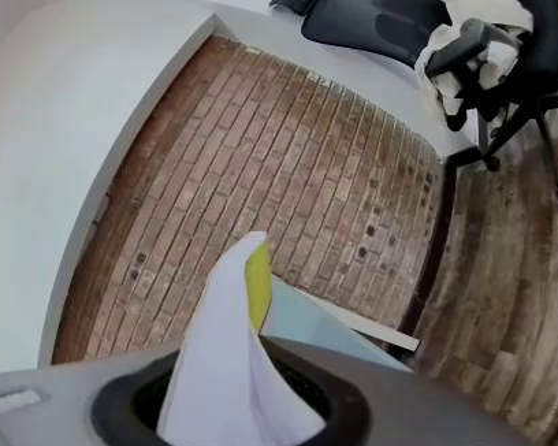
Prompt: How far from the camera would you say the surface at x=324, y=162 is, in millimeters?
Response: 821 mm.

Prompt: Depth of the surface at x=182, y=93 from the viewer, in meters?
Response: 0.726 m.

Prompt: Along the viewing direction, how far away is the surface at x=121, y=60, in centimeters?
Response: 54.6 cm.

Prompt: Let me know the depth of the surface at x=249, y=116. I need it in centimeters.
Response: 77.6 cm.

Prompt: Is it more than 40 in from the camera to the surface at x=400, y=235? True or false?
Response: False.

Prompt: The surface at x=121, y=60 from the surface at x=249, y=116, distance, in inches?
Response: 22.4 in.

